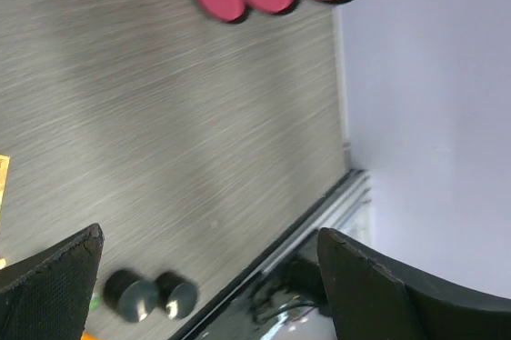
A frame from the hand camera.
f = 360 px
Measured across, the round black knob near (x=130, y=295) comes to 0.053 meters.
